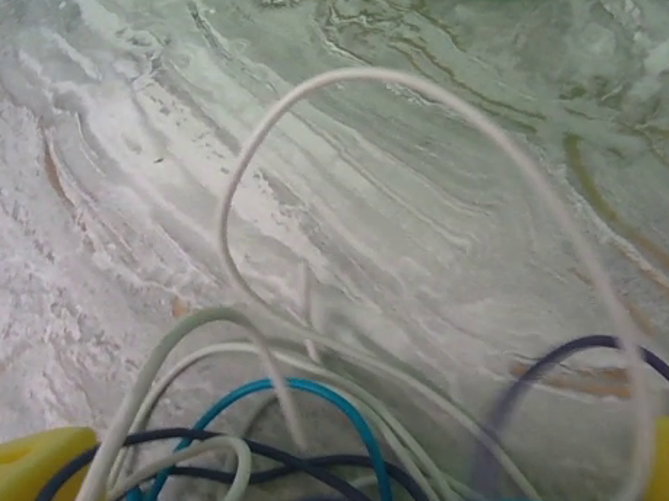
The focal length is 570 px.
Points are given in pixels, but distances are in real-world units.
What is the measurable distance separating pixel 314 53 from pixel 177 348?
3.10 inches

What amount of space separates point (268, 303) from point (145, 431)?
0.035 metres

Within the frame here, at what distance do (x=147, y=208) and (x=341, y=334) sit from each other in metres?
0.059

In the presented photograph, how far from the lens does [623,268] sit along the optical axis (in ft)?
0.347

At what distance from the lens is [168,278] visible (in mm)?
133

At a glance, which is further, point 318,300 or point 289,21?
point 289,21

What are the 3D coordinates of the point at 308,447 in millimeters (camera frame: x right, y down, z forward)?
(-5, 38, 111)

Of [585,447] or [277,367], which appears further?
[277,367]

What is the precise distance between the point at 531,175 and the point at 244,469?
81 millimetres

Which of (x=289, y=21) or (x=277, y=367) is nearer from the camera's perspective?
(x=277, y=367)

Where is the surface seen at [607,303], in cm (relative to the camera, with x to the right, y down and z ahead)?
(5.1, 1.0, 10.4)

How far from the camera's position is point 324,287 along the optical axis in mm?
121

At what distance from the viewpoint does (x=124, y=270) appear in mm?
137

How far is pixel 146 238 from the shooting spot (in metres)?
0.138

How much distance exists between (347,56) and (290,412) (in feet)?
0.280

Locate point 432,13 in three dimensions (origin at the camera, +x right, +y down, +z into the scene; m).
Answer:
(0.024, -0.058, 0.137)

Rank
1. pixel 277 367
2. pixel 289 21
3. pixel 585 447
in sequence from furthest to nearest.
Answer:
pixel 289 21 > pixel 277 367 > pixel 585 447

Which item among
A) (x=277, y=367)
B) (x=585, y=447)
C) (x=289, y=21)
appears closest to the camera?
(x=585, y=447)

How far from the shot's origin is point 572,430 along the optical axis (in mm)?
99

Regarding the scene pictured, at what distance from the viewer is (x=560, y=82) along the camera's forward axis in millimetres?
122

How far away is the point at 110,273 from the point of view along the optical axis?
13.8 centimetres

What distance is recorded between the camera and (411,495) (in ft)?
0.335
